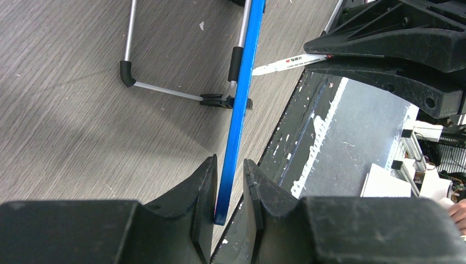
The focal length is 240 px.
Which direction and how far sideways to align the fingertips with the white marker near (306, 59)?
7.2 cm right
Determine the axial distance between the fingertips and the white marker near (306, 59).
Approximately 11.6 cm
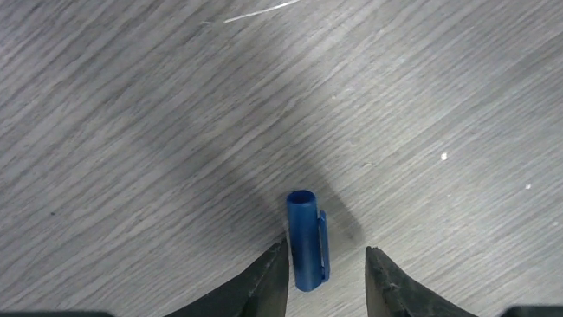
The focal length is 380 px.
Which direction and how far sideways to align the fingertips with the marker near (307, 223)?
0.6 cm left
